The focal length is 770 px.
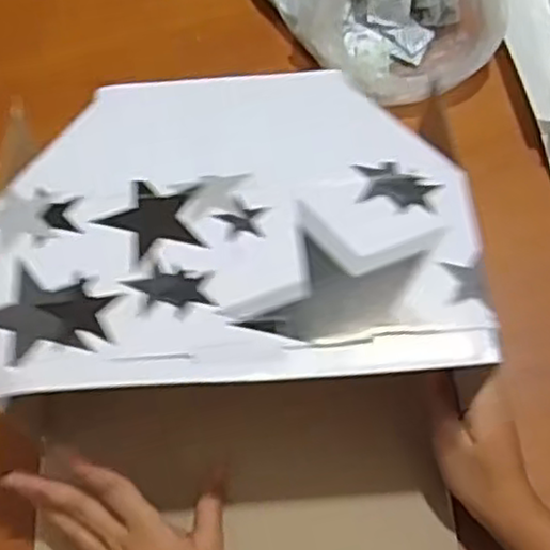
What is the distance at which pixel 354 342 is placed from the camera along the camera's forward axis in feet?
1.37

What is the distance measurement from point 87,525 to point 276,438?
0.13 meters

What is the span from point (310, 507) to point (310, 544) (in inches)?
0.90

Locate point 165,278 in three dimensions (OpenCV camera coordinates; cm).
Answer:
(-6.1, 0.2, 43.0)

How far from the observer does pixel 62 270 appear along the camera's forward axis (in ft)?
1.42

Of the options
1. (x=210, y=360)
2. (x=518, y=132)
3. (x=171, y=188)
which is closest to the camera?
(x=210, y=360)

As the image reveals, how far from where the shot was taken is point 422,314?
418 mm

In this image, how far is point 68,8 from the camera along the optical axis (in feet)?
2.30

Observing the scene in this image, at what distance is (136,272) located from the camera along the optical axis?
431mm

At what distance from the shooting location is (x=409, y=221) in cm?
44.2

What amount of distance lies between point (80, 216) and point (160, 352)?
0.327 ft

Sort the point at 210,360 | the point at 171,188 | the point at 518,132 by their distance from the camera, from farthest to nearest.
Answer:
the point at 518,132, the point at 171,188, the point at 210,360

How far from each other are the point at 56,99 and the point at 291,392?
344 millimetres

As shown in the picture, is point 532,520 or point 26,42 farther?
point 26,42

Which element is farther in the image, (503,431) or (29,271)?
(503,431)

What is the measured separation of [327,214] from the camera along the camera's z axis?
0.45 m

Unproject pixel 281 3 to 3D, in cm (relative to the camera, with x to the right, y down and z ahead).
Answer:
(0.5, -23.4, 66.9)

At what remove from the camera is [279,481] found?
51.5 cm

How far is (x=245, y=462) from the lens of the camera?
519mm

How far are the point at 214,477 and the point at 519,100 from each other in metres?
0.38

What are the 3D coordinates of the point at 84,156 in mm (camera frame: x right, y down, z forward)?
(-114, -71, 463)

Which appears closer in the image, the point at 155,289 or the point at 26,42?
the point at 155,289

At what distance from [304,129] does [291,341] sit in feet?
0.45
